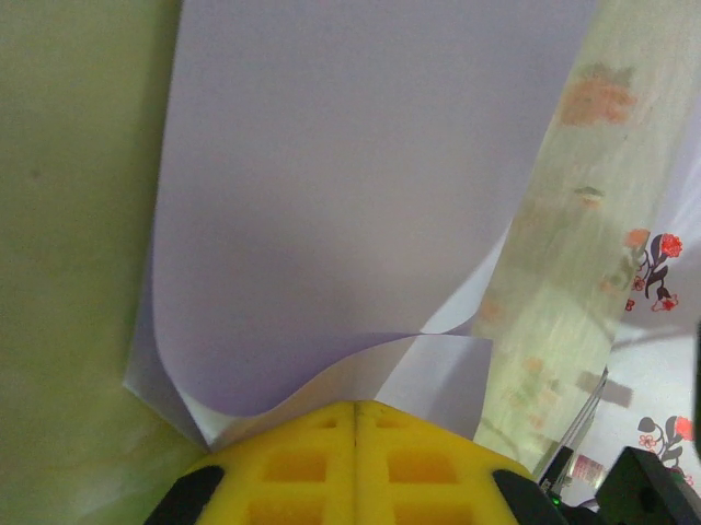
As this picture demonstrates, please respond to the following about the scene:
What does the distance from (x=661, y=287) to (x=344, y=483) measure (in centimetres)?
65.9

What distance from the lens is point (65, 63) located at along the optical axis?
1.56 inches

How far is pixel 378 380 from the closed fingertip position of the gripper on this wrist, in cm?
0.7

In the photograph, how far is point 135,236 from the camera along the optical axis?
0.049 m

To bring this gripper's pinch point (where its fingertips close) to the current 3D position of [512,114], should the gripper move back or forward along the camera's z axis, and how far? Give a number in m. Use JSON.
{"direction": "forward", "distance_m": 0.022}

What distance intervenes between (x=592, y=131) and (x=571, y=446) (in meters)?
0.438

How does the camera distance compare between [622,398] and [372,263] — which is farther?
[622,398]

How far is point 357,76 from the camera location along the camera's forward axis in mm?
69

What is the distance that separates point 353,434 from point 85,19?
2.66 inches

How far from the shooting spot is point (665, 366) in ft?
1.898

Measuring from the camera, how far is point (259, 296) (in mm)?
67

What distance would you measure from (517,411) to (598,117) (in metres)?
0.152

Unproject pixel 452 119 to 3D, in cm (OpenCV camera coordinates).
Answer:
(2.3, -3.2, 9.5)

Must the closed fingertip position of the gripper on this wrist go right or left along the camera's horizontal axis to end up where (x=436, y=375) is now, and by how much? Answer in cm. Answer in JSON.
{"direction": "right", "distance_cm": 2.3}

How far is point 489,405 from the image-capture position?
184 millimetres

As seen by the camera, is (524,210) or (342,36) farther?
(524,210)

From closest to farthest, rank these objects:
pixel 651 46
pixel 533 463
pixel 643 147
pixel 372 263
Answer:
pixel 372 263 < pixel 651 46 < pixel 643 147 < pixel 533 463

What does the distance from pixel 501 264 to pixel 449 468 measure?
0.091m

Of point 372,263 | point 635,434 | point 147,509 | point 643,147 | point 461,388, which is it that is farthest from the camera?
point 635,434

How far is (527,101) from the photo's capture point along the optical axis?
12.3 centimetres

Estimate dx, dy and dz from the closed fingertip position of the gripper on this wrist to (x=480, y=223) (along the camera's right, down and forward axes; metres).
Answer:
(0.035, -0.041, 0.025)

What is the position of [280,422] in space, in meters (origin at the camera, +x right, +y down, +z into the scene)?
(-0.013, 0.029, 0.078)

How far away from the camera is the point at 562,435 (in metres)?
0.420

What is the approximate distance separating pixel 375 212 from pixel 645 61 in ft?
0.772

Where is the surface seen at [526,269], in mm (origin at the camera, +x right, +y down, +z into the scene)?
(69, 3, 168)

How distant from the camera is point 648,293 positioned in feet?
1.907
